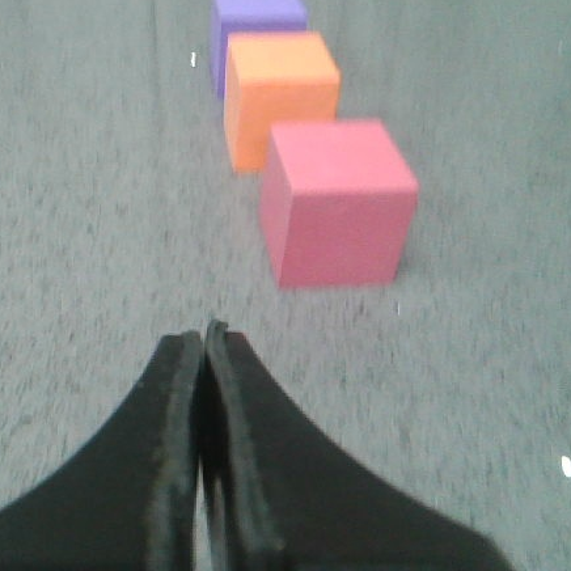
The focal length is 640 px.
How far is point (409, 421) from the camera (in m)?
0.27
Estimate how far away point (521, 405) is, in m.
0.28
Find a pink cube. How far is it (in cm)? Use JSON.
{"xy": [338, 185], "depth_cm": 29.4}
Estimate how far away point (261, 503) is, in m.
0.07
